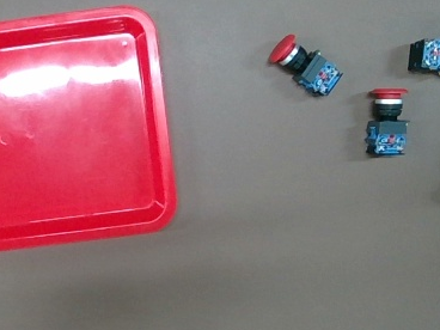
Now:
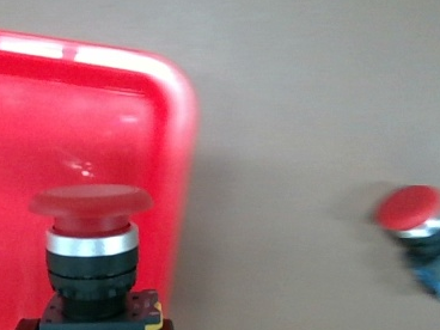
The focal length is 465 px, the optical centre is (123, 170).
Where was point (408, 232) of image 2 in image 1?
[285, 60]
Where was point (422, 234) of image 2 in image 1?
[291, 58]
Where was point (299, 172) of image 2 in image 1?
[222, 49]
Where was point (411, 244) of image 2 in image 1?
[291, 67]
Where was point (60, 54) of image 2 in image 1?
[80, 18]
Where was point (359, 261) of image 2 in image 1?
[270, 89]
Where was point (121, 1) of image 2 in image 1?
out of view
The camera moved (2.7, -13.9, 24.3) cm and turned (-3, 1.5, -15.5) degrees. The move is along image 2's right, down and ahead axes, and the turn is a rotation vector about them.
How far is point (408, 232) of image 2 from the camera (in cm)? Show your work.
Same point in image 1: (285, 60)
Lens distortion: small
With the camera's turn undone = (285, 60) rotated by (3, -1.5, 15.5) degrees = (300, 81)
Parallax in y = 81 - 232 = -151 px
Pixels from centre = 81 - 170 = -89 px
Depth = (focal length * move down - pixels from centre * move ahead) / parallax = (465 * (-13.9) - (-89) * 24.3) / (-151) = (-6463.5 - (-2162.7)) / (-151) = -4300.8 / (-151) = 28.5 cm
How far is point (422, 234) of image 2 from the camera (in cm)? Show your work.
Same point in image 1: (291, 58)
Lens distortion: small
With the camera's turn undone = (291, 58) rotated by (3, -1.5, 15.5) degrees = (306, 81)
Parallax in y = 81 - 234 = -153 px
Pixels from centre = 81 - 170 = -89 px
Depth = (focal length * move down - pixels from centre * move ahead) / parallax = (465 * (-13.9) - (-89) * 24.3) / (-153) = (-6463.5 - (-2162.7)) / (-153) = -4300.8 / (-153) = 28.1 cm
